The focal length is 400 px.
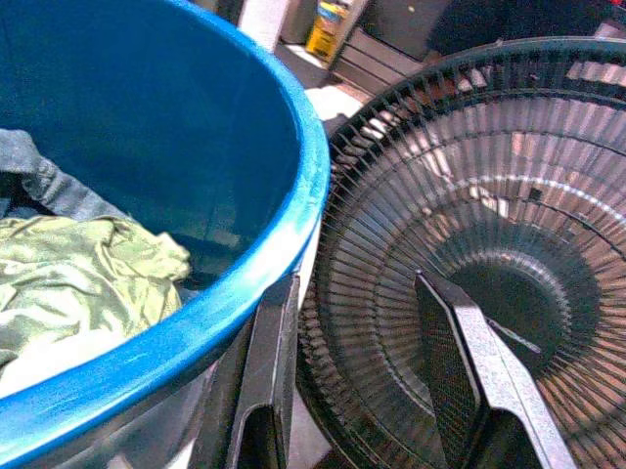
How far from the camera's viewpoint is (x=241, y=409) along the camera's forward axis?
0.067 m

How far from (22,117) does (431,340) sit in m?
0.312

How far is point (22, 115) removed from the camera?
0.277 m

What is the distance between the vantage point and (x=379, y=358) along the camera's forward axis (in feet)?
0.965

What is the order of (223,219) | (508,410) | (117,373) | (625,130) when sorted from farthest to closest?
1. (223,219)
2. (625,130)
3. (117,373)
4. (508,410)

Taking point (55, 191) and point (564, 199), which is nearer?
point (564, 199)

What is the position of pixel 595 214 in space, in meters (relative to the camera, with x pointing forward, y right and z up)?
(0.223, 0.160, 0.009)

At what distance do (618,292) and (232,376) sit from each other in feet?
0.771

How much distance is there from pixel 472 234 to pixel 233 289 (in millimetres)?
197

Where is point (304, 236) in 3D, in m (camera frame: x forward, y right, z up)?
(0.133, -0.002, -0.002)

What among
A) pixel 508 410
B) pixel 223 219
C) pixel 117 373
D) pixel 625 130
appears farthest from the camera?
pixel 223 219

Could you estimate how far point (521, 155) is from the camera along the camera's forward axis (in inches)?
9.52

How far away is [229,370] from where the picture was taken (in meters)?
0.079

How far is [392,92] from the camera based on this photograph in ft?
0.886

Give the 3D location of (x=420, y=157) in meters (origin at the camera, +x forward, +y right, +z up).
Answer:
(0.269, 0.073, 0.050)

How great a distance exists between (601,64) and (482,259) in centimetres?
12.6

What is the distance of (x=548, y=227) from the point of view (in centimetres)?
23.7

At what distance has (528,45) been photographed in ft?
0.762

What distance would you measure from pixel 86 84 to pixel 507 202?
28.9 centimetres

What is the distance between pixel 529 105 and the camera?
239 millimetres

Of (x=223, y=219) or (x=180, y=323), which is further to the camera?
(x=223, y=219)

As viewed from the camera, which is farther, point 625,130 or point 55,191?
point 55,191
